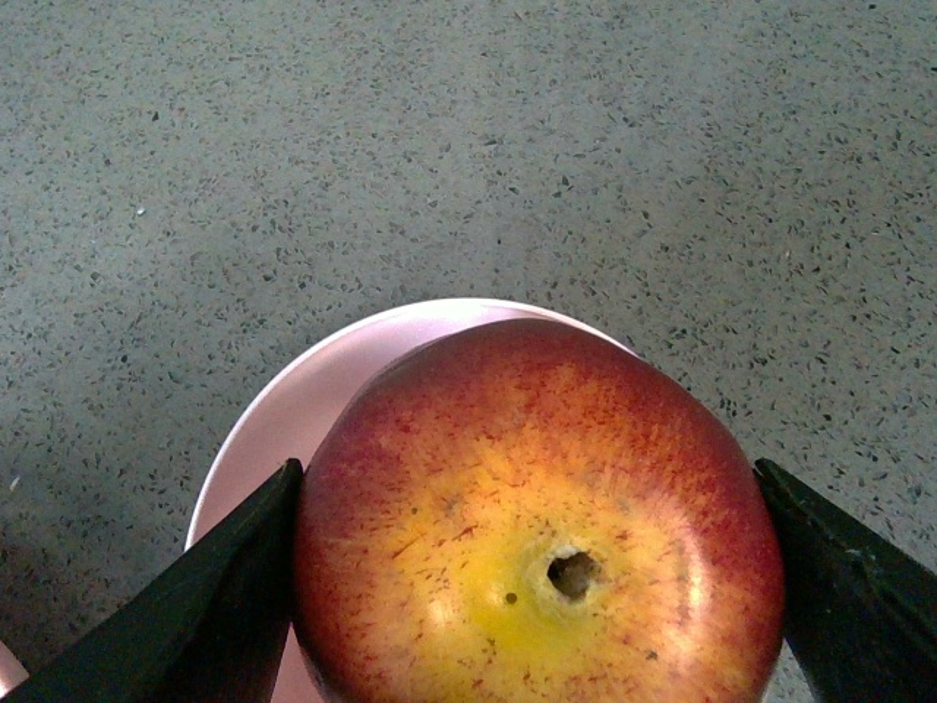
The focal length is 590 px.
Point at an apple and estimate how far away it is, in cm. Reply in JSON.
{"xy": [532, 523], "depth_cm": 6.9}
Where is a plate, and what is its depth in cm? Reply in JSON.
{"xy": [295, 410], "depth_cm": 13.9}
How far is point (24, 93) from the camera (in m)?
0.24
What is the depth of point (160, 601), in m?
0.07
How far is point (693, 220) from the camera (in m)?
0.20
